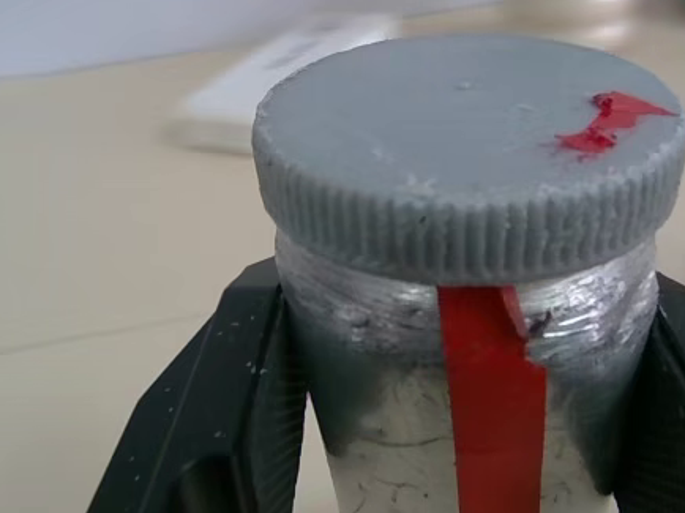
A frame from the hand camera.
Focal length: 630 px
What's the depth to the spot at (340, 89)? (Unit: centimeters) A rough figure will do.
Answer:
7 centimeters or so.
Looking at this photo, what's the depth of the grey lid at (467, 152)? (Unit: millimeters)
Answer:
The depth is 60 millimeters.
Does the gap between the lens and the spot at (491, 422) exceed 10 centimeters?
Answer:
no
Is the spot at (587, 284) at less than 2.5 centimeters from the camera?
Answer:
no
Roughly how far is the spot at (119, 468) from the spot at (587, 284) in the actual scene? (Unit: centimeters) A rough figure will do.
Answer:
approx 5 centimeters
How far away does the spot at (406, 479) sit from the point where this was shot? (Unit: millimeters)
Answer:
71 millimeters, roughly.
